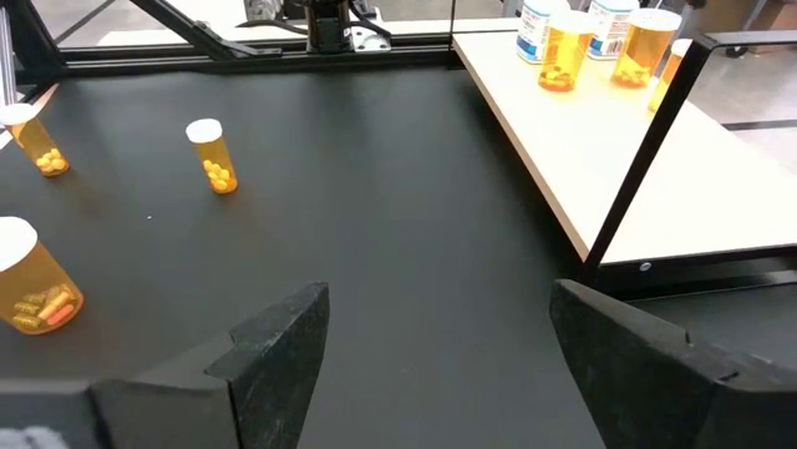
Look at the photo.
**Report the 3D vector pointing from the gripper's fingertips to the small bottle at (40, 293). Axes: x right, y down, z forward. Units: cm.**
(-23.3, 2.4, 13.7)

